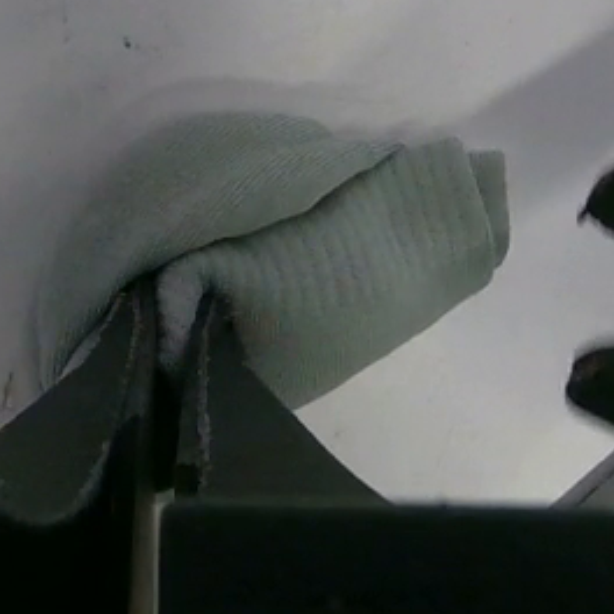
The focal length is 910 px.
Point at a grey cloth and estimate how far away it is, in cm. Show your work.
Position in the image: (340, 245)
Edges: (61, 243), (492, 276)
Size in pixels = √((492 − 61)² + (276 − 243)²) = 432 px
Real size ≈ 7.7 cm
Depth = focal length × real size ÷ size in pixels = 910 × 7.7 ÷ 432 = 16.2 cm
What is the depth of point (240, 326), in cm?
14.9
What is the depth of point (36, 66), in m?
0.148
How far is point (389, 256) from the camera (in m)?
0.157
